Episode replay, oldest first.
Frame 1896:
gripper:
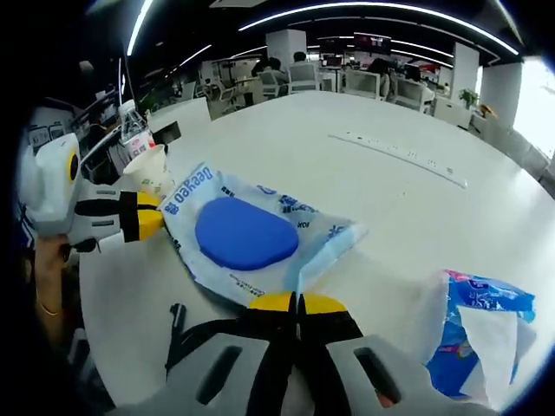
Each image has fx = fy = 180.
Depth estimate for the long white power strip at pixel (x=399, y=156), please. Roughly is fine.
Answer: The distance between the lens and the long white power strip at pixel (x=399, y=156) is 29 cm.
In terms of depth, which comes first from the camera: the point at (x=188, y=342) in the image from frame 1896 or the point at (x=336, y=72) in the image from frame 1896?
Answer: Of the point at (x=188, y=342) in the image from frame 1896 and the point at (x=336, y=72) in the image from frame 1896, the shallower in depth is the point at (x=188, y=342) in the image from frame 1896.
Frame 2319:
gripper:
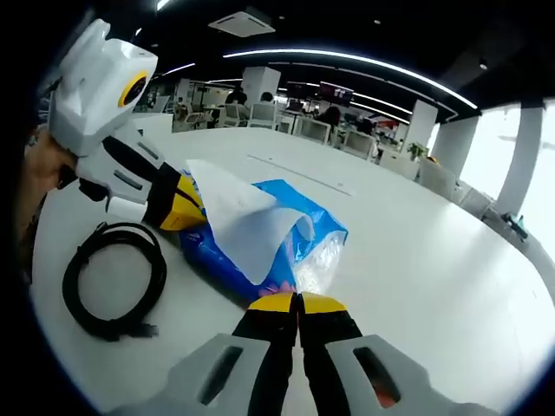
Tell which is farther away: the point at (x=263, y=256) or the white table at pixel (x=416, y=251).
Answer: Of the point at (x=263, y=256) and the white table at pixel (x=416, y=251), the one sitting further away is the white table at pixel (x=416, y=251).
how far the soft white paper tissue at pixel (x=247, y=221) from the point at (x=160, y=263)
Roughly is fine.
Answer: Straight-line distance, the soft white paper tissue at pixel (x=247, y=221) to the point at (x=160, y=263): 10 cm.
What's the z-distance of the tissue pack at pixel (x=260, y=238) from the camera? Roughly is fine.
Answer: In camera coordinates, the tissue pack at pixel (x=260, y=238) has a depth of 12 cm.
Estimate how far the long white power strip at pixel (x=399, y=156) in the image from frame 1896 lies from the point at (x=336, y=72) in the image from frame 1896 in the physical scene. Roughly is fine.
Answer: As the crow flies, the point at (x=336, y=72) in the image from frame 1896 to the long white power strip at pixel (x=399, y=156) in the image from frame 1896 is 298 cm.
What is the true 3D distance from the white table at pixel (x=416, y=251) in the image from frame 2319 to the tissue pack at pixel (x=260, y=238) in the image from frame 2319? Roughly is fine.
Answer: The real-world distance between the white table at pixel (x=416, y=251) in the image from frame 2319 and the tissue pack at pixel (x=260, y=238) in the image from frame 2319 is approximately 27 cm.
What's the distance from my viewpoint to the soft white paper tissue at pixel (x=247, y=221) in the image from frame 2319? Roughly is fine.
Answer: The camera is separated from the soft white paper tissue at pixel (x=247, y=221) in the image from frame 2319 by 13 cm.
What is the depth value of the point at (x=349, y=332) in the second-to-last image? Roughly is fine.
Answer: The point at (x=349, y=332) in the second-to-last image has a depth from the camera of 7 cm.
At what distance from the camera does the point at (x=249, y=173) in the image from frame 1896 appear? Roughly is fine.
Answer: The range from the camera to the point at (x=249, y=173) in the image from frame 1896 is 27 cm.
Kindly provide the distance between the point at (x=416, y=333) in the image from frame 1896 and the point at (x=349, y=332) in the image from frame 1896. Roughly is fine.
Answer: distance from the point at (x=416, y=333) in the image from frame 1896 to the point at (x=349, y=332) in the image from frame 1896 is roughly 10 cm
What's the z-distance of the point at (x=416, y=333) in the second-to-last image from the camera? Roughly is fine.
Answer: The picture puts the point at (x=416, y=333) in the second-to-last image at a depth of 10 cm.
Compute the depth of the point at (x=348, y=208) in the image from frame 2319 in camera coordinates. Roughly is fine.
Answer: The point at (x=348, y=208) in the image from frame 2319 is at a depth of 34 cm.
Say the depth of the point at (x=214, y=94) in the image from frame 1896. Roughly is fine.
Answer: The scene depth at the point at (x=214, y=94) in the image from frame 1896 is 346 cm.
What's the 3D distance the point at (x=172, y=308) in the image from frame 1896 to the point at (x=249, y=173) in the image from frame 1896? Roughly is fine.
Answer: The actual distance between the point at (x=172, y=308) in the image from frame 1896 and the point at (x=249, y=173) in the image from frame 1896 is close to 21 cm.
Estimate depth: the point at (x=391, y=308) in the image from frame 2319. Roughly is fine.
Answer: The camera is separated from the point at (x=391, y=308) in the image from frame 2319 by 15 cm.
